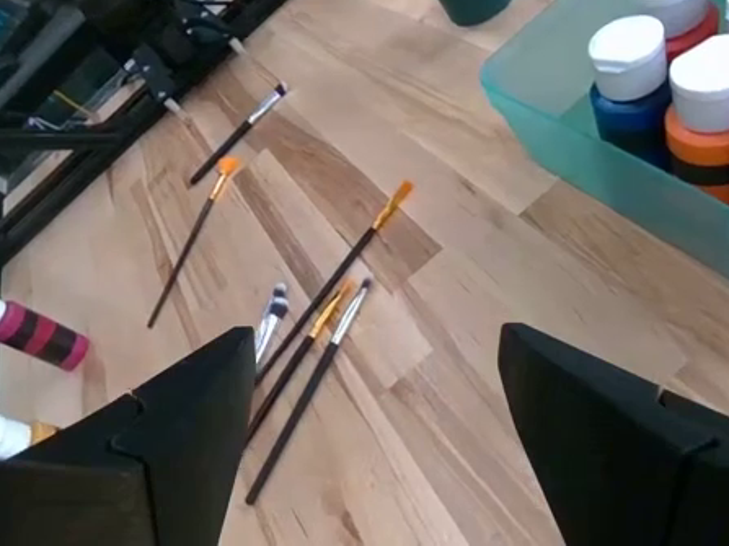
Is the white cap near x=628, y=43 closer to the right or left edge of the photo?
right
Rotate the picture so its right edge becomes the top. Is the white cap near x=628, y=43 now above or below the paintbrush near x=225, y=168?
above
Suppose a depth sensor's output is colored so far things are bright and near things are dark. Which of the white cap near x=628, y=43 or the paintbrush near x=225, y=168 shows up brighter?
the paintbrush
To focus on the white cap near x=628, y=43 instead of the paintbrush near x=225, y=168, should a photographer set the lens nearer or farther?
nearer
